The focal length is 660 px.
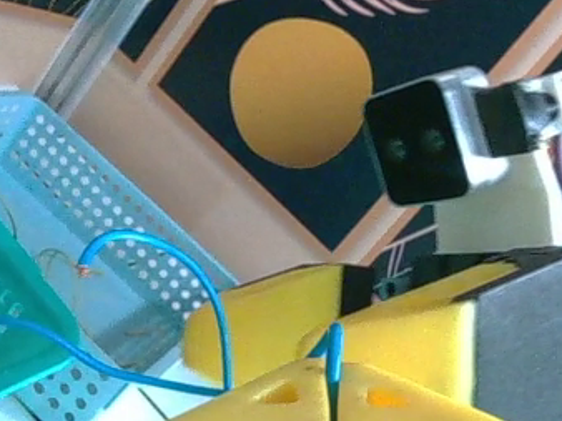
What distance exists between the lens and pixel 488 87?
0.680ft

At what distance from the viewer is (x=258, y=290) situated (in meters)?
0.214

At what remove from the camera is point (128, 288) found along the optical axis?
656mm

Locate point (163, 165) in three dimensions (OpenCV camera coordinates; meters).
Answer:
(-0.149, -0.058, 0.846)

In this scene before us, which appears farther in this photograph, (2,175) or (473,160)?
(2,175)

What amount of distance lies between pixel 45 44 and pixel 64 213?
0.267 m

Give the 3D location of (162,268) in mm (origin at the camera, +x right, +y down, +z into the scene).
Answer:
(-114, 55, 649)

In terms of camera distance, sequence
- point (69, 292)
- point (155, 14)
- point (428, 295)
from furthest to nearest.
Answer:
point (155, 14) > point (69, 292) > point (428, 295)

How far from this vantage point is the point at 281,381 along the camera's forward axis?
0.086m

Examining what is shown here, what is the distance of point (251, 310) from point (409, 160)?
0.071 m

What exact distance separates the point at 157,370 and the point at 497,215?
31.7 cm

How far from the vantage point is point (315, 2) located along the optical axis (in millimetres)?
745

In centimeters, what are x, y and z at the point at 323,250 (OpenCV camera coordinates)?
(5.1, 4.6, 77.8)

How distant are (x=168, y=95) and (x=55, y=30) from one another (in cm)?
15.8

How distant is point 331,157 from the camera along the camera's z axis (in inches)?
29.98

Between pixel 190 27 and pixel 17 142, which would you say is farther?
pixel 190 27

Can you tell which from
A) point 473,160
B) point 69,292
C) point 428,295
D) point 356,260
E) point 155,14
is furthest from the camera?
point 155,14

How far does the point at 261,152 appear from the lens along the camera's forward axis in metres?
0.794

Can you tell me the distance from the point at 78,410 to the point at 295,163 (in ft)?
1.309

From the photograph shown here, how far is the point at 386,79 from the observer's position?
0.725m

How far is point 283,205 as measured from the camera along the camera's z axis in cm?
79.1

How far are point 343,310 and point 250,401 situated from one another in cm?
14.8
